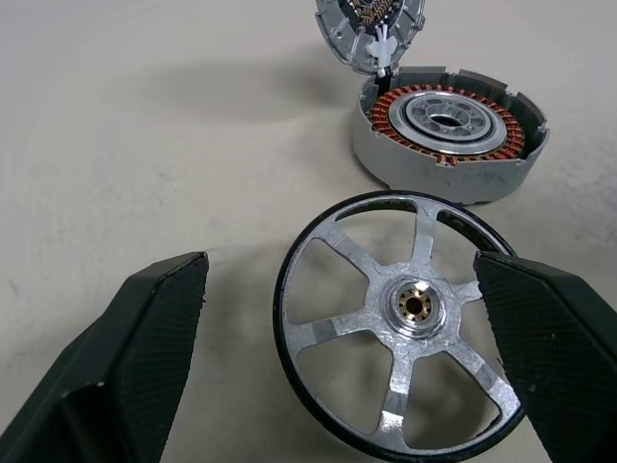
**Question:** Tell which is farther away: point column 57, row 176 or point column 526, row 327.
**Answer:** Point column 57, row 176.

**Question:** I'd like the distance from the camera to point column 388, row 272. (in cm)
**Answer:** About 12.6 centimetres.

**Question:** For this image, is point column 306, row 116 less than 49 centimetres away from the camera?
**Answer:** Yes.

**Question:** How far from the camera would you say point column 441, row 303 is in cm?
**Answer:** About 12.0 centimetres.

